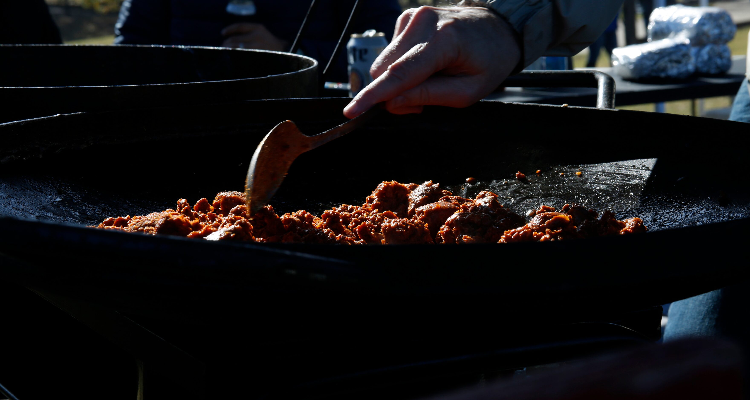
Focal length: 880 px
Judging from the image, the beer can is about eleven centimetres long.
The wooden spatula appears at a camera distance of seventy-five centimetres.
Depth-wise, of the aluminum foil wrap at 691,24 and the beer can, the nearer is the beer can.
